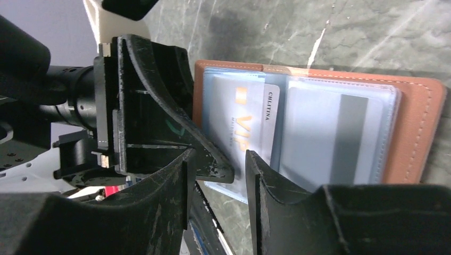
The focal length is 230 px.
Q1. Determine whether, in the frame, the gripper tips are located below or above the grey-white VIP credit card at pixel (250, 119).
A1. below

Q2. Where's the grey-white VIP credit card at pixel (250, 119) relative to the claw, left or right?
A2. right

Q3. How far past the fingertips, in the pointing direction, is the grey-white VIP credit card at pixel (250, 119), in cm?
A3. around 2.2 cm

